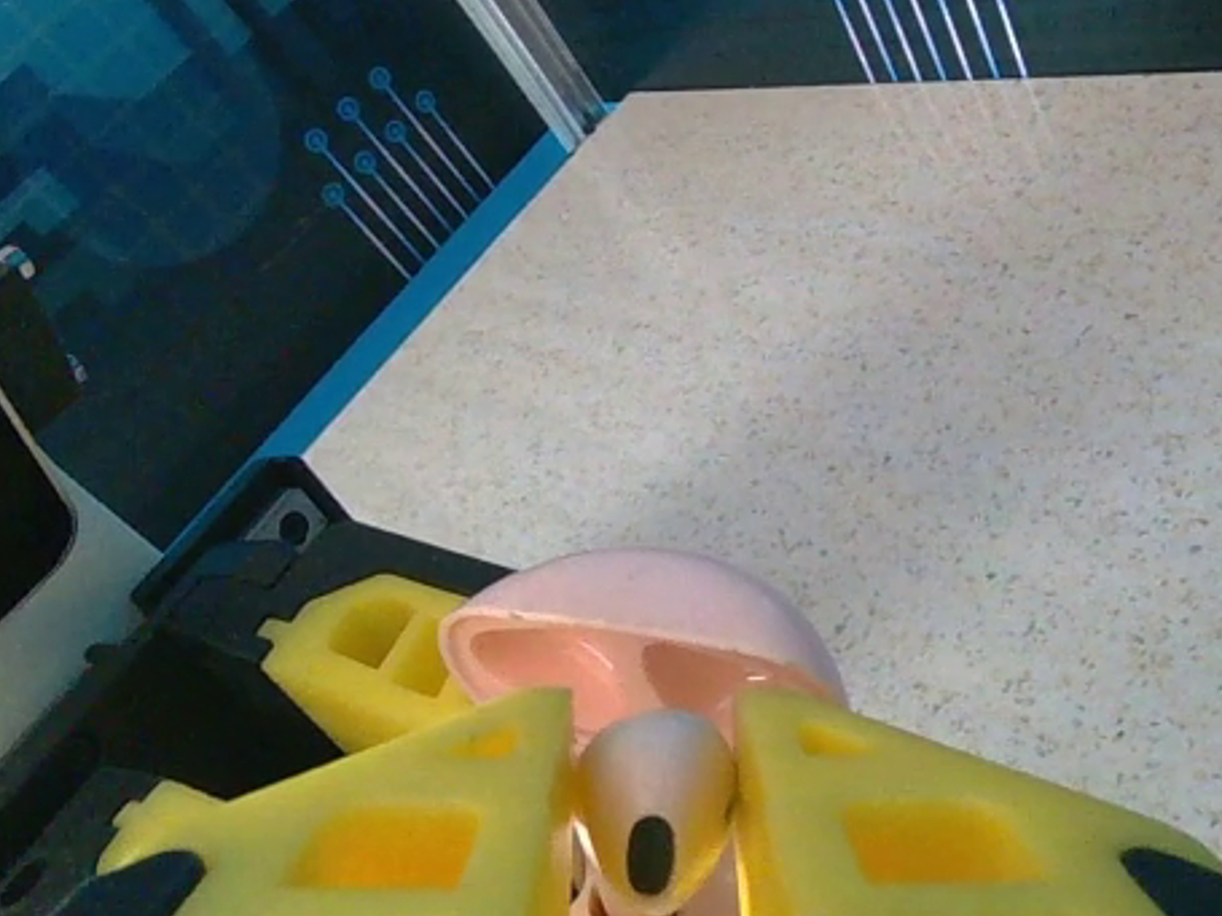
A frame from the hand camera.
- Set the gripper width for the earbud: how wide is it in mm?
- 12 millimeters.
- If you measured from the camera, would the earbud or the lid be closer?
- The earbud.
